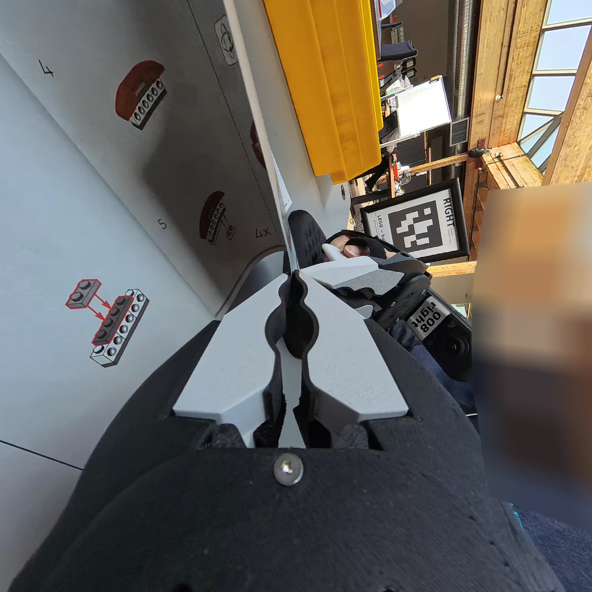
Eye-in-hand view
i need the depth for pixel (334, 264)
a: 17.9 cm b: 8.7 cm
-> a
Estimate how far from the lens pixel (252, 422) is.
a: 3.7 cm b: 27.5 cm c: 14.0 cm d: 7.2 cm
-> d
Can you estimate how far pixel (281, 7) is from pixel (9, 360)?
a: 18.6 cm b: 40.8 cm c: 195.2 cm d: 89.2 cm
-> b
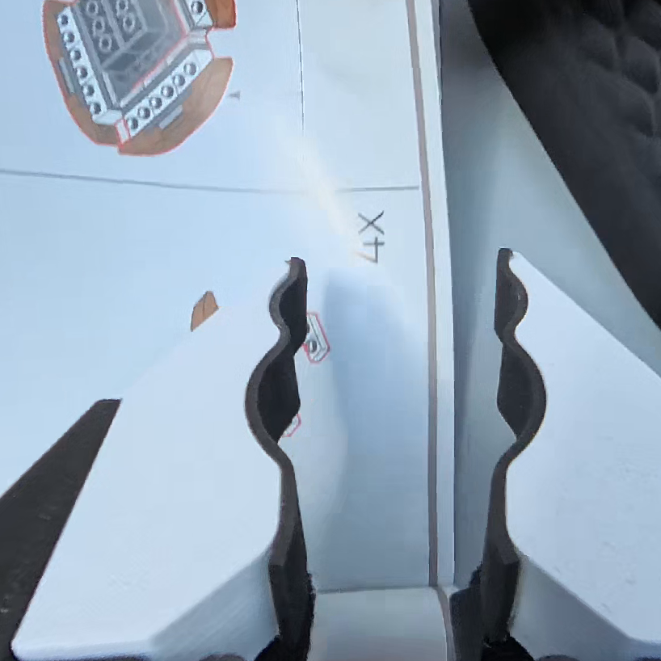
i need the depth for pixel (541, 156)
a: 4.1 cm b: 1.9 cm c: 19.1 cm d: 8.9 cm
-> c
Estimate how far from the lens pixel (41, 13) is.
a: 17.5 cm b: 26.5 cm
-> a
Can you estimate how far pixel (37, 2) is from pixel (410, 533)?
a: 23.6 cm b: 11.8 cm c: 16.7 cm d: 33.2 cm
-> c
